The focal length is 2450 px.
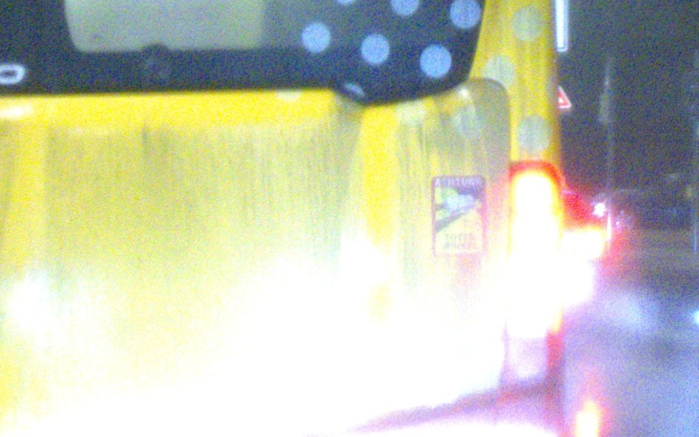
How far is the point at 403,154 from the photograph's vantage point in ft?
23.5

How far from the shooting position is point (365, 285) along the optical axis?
7.15 meters

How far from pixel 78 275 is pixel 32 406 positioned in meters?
0.40

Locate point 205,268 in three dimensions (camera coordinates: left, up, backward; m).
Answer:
(0.42, -0.14, -7.10)

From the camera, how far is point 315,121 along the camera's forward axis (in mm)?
7131

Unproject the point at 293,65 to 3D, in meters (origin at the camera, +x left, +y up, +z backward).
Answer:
(0.16, 0.44, -7.12)

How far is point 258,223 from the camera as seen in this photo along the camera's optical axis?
7.12m

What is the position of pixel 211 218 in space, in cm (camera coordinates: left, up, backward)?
(40, 0, -713)

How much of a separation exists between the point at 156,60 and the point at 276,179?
1.61 ft

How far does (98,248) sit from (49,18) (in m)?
0.68

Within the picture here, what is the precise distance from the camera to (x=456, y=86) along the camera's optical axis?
23.7 feet

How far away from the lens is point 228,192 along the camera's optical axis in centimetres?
714

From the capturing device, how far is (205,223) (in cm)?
712

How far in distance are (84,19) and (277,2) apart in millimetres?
565

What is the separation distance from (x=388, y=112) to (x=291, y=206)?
0.40 metres

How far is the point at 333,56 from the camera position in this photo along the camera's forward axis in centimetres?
713

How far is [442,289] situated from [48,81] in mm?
1301

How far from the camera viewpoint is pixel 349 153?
7154mm
